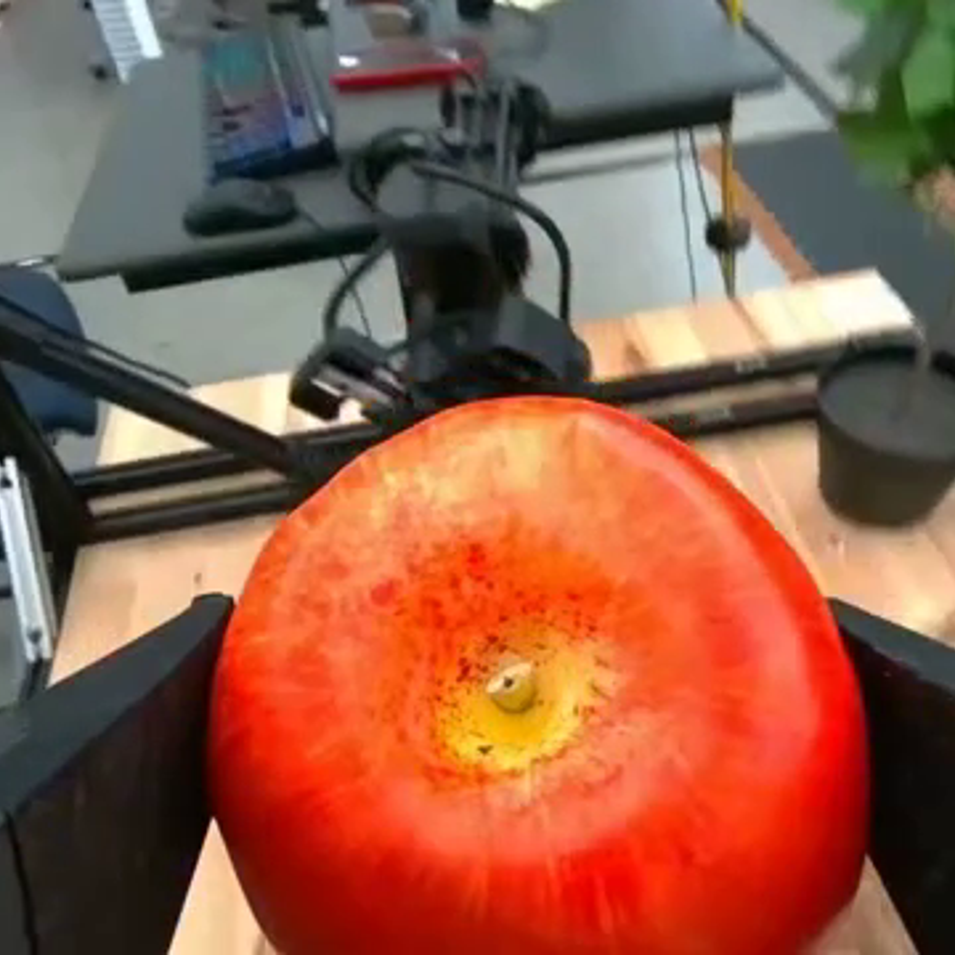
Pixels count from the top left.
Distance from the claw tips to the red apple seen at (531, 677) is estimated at 2.7 cm.
